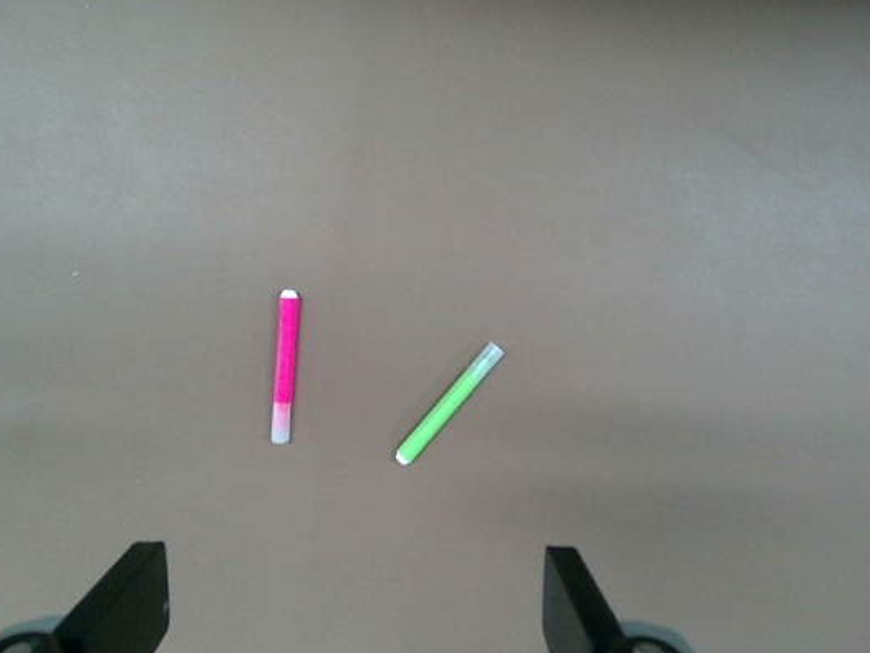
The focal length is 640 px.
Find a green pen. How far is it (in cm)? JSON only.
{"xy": [476, 372], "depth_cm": 55.4}
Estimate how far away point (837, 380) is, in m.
0.569
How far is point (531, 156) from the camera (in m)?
0.544
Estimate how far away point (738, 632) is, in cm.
59.4
